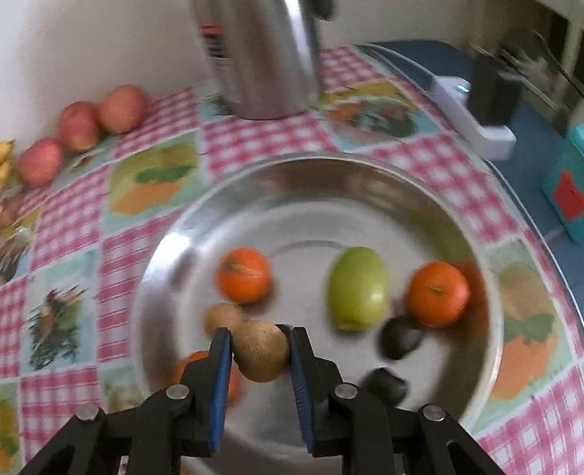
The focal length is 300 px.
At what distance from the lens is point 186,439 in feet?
0.18

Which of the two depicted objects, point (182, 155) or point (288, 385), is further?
point (182, 155)

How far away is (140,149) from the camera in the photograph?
314 mm

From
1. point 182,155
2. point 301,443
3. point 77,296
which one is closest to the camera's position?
point 301,443

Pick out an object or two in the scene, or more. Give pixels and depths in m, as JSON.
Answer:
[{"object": "small brown fruit", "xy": [262, 350], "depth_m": 0.108}, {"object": "steel jug", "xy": [258, 21], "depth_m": 0.217}, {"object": "white power strip", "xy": [492, 142], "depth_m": 0.228}, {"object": "green fruit", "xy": [358, 289], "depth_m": 0.157}, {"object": "steel bowl", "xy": [354, 175], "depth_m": 0.216}]

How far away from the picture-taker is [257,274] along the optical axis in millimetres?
179

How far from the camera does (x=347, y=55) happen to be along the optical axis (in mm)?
379

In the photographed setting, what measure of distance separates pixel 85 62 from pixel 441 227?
1.567 feet

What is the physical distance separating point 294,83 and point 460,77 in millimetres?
263

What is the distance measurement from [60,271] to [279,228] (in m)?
0.23

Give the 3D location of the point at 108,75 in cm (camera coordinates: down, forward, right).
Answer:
(-24.9, 32.6, -26.0)

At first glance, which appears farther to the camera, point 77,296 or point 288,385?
point 77,296

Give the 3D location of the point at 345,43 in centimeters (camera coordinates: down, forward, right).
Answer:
(-31.7, 40.2, 9.7)

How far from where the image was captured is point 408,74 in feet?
1.10

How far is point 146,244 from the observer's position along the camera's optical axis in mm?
236

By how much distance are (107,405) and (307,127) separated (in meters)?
0.31

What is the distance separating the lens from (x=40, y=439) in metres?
0.14

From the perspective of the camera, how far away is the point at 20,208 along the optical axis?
31.9 cm
